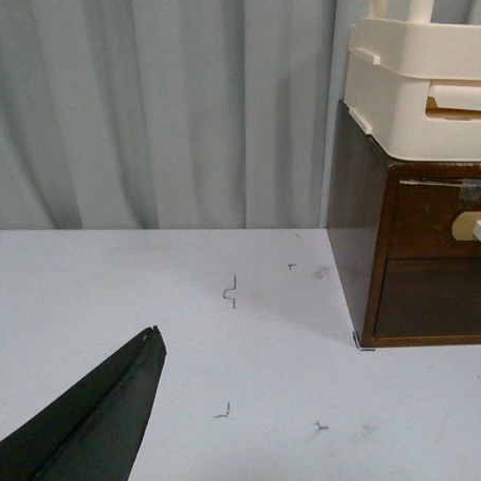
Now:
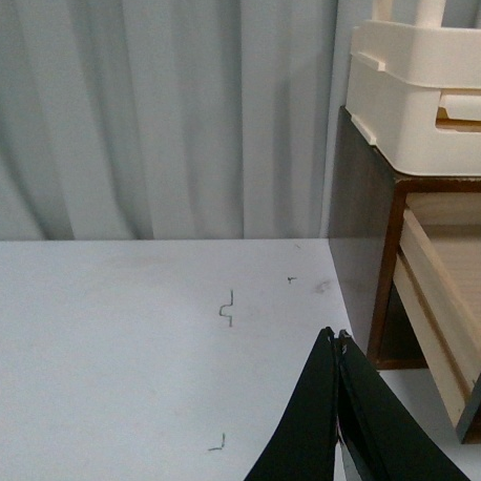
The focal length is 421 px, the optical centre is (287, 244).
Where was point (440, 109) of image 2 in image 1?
[429, 99]
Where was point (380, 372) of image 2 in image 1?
[376, 349]
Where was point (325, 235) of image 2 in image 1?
[323, 225]
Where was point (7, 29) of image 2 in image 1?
[22, 26]
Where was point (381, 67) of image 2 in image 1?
[376, 61]
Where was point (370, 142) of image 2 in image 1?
[366, 131]
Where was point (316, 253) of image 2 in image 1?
[315, 242]
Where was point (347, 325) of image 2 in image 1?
[344, 307]
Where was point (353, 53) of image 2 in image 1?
[351, 49]
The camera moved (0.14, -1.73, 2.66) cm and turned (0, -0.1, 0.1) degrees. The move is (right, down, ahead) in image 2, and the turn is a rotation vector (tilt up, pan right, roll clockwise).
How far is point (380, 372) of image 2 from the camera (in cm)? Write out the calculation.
Match in image 1: (376, 349)
Lens distortion: small
Without the rotation = (376, 349) rotated by (0, 0.1, -0.1) degrees = (377, 349)
Disparity in y = 349 - 372 = -23 px
Pixels from centre = 349 - 244 = 105 px
Depth = (focal length * move down - pixels from centre * move ahead) / disparity = (421 * (-1.73) - 105 * 2.66) / (-23) = (-728.33 - 279.3) / (-23) = -1007.63 / (-23) = 43.8 cm
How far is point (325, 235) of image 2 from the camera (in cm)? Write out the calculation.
Match in image 1: (323, 225)
Lens distortion: small
Without the rotation = (323, 225) rotated by (0, 0.1, -0.1) degrees = (324, 225)
Disparity in y = 225 - 235 = -10 px
Pixels from centre = 225 - 244 = -19 px
Depth = (focal length * move down - pixels from centre * move ahead) / disparity = (421 * (-1.73) - (-19) * 2.66) / (-10) = (-728.33 - (-50.54)) / (-10) = -677.79 / (-10) = 67.8 cm
